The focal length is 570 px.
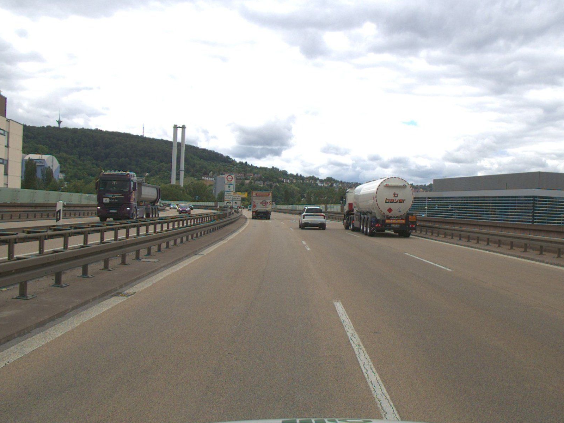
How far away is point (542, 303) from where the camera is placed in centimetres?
966

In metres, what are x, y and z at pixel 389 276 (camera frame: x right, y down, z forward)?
(2.54, 1.46, 13.38)

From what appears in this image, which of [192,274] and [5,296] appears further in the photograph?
[192,274]

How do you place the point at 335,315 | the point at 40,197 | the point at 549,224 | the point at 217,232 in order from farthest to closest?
the point at 40,197
the point at 217,232
the point at 549,224
the point at 335,315

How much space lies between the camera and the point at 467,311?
877cm

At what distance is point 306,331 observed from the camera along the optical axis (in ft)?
24.0

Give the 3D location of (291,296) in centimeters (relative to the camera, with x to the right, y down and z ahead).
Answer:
(17, 143, 999)

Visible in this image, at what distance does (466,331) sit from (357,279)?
17.5ft

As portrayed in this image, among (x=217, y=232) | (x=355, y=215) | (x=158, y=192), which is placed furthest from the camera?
(x=158, y=192)

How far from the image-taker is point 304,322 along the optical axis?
783cm

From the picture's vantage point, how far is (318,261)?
668 inches

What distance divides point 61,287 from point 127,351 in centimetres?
442

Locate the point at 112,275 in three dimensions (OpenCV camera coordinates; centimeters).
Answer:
(-355, 127, 1202)

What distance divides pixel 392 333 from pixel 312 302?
255cm

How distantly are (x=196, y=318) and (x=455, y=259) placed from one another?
40.7ft

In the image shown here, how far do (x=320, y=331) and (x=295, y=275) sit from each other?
19.6 feet

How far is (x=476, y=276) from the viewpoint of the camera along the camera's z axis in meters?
13.6

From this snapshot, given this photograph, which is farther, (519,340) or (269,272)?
(269,272)

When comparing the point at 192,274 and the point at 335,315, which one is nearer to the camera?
the point at 335,315

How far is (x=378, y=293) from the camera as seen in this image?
1065 cm

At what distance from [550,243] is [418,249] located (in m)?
5.15

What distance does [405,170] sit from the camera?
3206 centimetres

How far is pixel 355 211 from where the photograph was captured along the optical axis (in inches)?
1543
